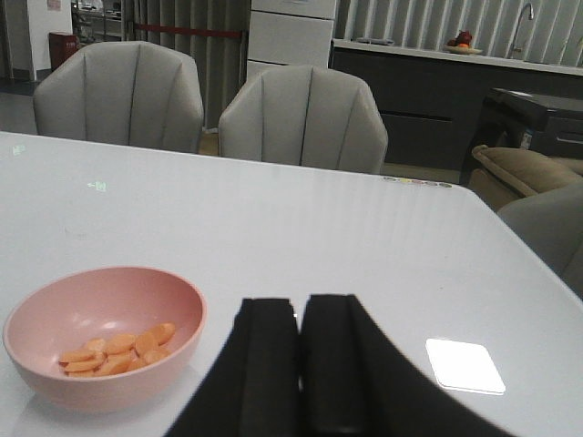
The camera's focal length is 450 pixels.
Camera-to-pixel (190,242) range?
I'd say 56.6cm.
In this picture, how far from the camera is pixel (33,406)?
The depth is 31.6cm.
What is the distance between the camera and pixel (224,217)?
Its depth is about 65.0cm.
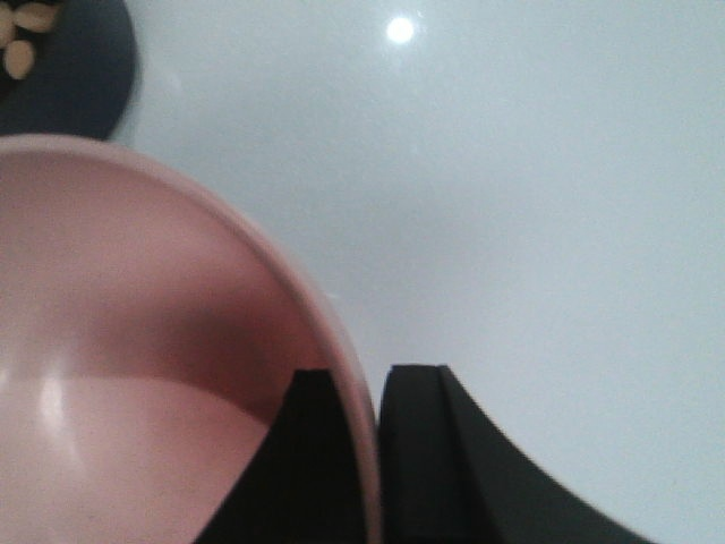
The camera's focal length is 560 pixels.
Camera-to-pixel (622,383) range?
I'd say 29.0cm.
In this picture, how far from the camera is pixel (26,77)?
The depth is 23.4cm.
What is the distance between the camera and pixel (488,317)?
Its depth is about 29.1cm.
